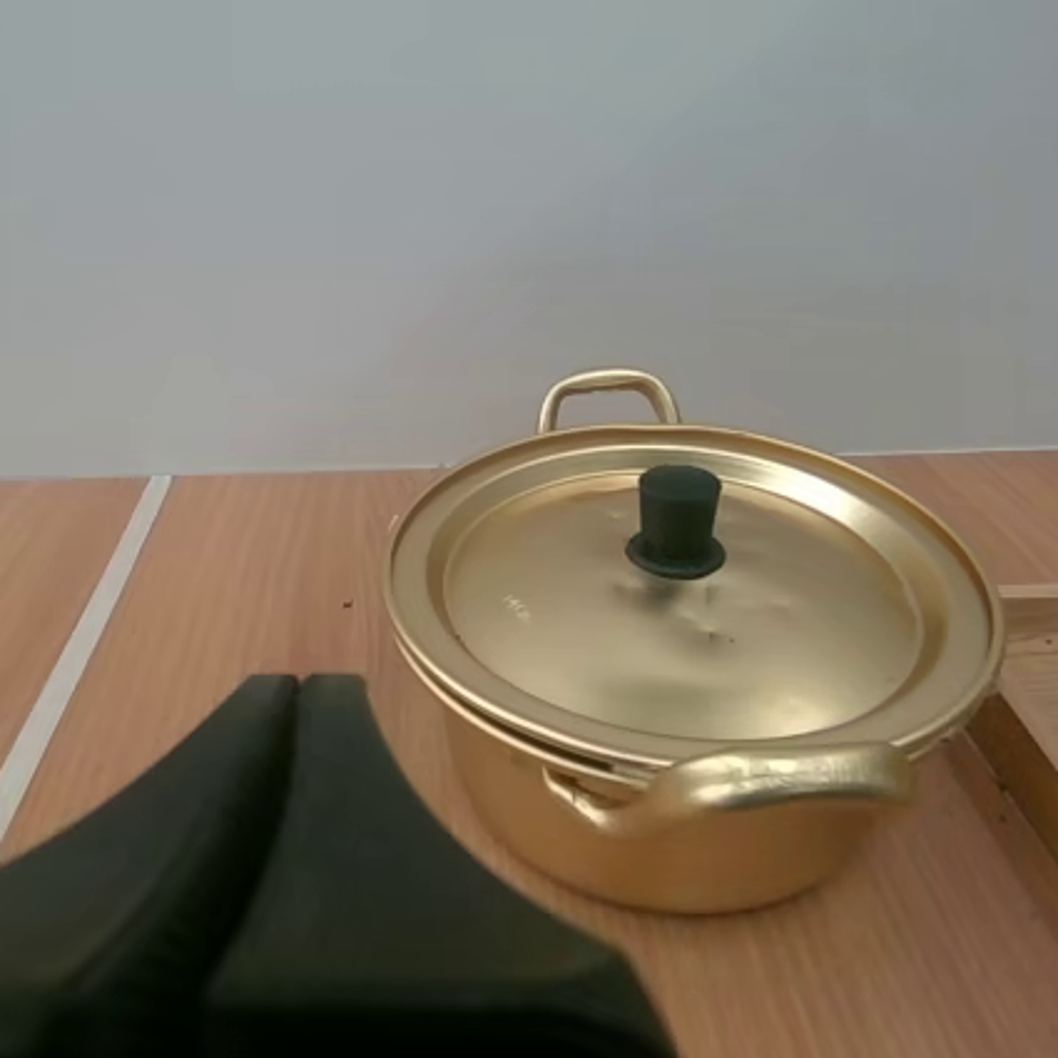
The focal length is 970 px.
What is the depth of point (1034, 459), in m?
0.475
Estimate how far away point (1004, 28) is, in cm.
38.7
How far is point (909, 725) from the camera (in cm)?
21.9
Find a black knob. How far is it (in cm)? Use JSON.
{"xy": [675, 548], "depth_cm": 26.9}
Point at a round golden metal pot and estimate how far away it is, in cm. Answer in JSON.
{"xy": [685, 743], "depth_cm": 21.9}
